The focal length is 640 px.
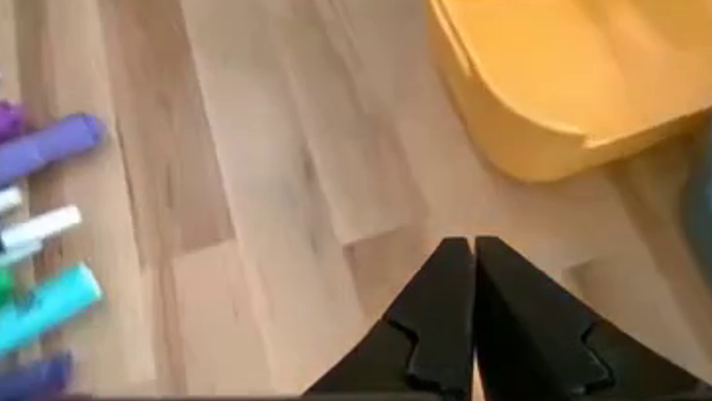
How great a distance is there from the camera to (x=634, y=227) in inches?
11.51

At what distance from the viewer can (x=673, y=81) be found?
32.1 cm

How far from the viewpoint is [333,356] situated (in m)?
0.276

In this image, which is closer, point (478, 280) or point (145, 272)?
point (478, 280)

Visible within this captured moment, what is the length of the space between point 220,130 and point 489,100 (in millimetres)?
144

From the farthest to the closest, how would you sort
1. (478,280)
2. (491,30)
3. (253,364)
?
(491,30) → (253,364) → (478,280)

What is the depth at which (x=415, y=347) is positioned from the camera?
69mm

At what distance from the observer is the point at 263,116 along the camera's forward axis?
1.072 feet

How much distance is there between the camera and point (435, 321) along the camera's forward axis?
0.074 meters

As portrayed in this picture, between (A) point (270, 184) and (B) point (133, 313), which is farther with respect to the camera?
(A) point (270, 184)

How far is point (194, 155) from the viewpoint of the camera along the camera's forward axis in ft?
1.047

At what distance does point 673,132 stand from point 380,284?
0.150 m

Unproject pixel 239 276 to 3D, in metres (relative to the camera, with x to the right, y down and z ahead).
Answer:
(-0.051, 0.033, 0.292)

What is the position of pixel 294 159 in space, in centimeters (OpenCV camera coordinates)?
(-2.9, -2.0, 31.6)

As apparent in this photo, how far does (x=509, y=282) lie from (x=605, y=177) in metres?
0.242

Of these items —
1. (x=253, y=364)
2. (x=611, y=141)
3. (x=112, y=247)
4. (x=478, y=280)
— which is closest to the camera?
(x=478, y=280)

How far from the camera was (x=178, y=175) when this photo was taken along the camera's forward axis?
1.032 ft

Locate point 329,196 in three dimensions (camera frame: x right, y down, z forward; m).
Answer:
(-0.012, -0.002, 0.307)

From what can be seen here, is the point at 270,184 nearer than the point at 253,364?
No

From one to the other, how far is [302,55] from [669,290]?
217mm

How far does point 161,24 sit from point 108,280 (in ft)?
0.477

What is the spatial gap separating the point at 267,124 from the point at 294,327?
10.4cm

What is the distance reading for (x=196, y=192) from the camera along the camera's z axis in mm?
310
